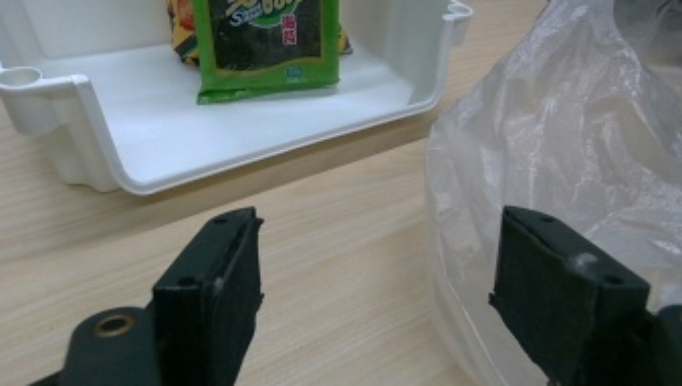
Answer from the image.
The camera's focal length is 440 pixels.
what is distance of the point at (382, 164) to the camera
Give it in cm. I'd estimate 30.9 centimetres.
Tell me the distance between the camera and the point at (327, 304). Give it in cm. It's 22.0 centimetres away.
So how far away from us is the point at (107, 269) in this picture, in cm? 21.7 centimetres from the camera.
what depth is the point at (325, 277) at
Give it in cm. It's about 23.2 centimetres away.
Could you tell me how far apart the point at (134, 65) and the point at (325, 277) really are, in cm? Roughly 24.9 centimetres.
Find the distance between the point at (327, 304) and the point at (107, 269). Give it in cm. It's about 11.1 centimetres.
